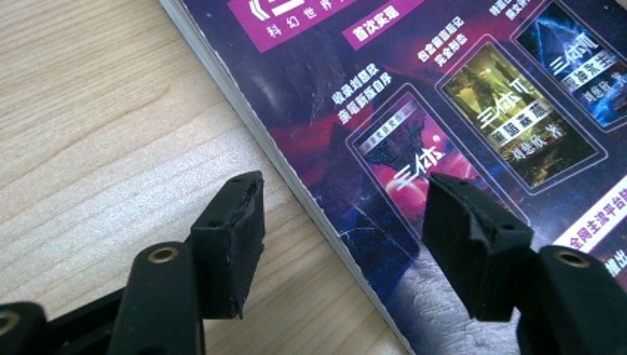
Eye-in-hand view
- Find the distance between point 256,333 and point 457,235. In cm, please. A rough figure will do. Write numbers in words.
- Seven centimetres.
- How far does the camera sit from point 135,67? In cm, please. A rough figure will do. Write numbers in words.
- Thirteen centimetres.
- Camera distance of point 377,299? In cm, please. A rough figure will do. Write numbers in words.
- Eleven centimetres.
- How far back from the lens is point 158,129? In cm, please. A rough figure will do. Write numbers in words.
- Twelve centimetres.
- Camera-to-point 593,133 range? In cm, please. A rough figure will do. Write numbers in words.
- Thirteen centimetres.
- Could you estimate how far point 256,333 is from the camera? In cm, please. A rough figure will do. Write numbers in words.
- Ten centimetres.
